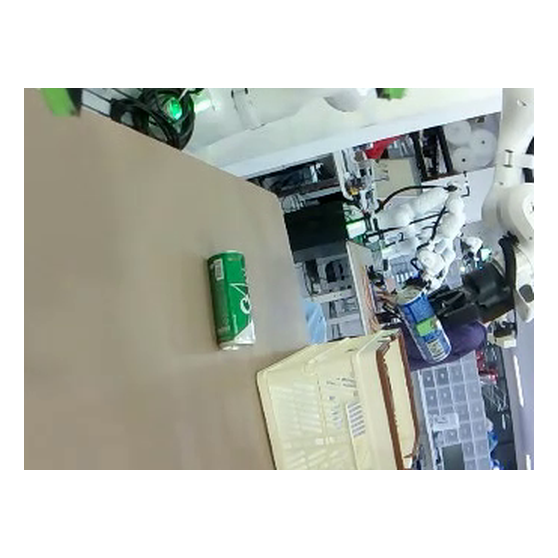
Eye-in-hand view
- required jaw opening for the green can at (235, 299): 51 mm
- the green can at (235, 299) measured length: 131 mm
